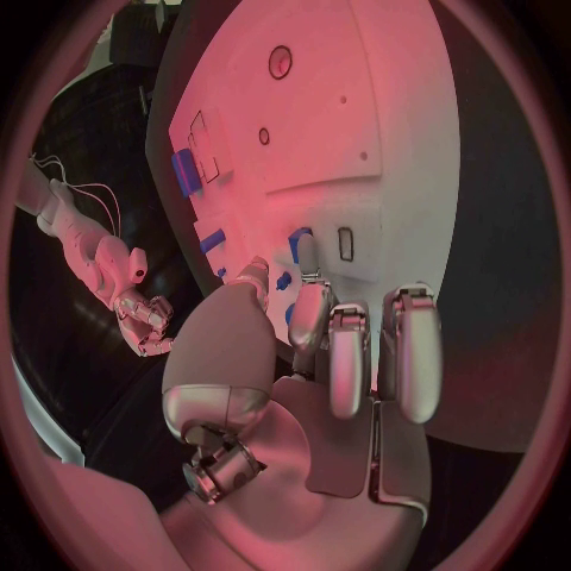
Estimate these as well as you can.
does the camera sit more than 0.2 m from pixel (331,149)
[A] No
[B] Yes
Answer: [A] No
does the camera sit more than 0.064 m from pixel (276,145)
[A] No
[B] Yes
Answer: [B] Yes
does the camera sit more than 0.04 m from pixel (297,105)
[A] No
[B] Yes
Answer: [B] Yes
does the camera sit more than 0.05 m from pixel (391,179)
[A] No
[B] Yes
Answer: [B] Yes
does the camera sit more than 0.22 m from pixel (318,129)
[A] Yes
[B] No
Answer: [B] No
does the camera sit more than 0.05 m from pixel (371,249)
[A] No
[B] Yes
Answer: [B] Yes
